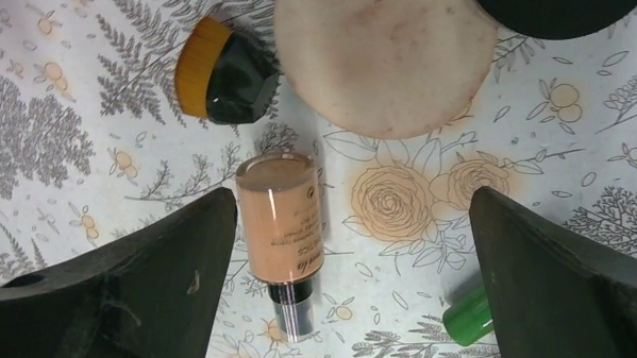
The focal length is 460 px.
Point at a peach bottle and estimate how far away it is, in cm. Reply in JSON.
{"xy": [277, 176], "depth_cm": 19.9}
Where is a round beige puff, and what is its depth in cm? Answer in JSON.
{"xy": [386, 36], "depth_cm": 17.7}
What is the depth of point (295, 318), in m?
0.228
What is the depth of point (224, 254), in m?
0.135
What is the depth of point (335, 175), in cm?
22.2
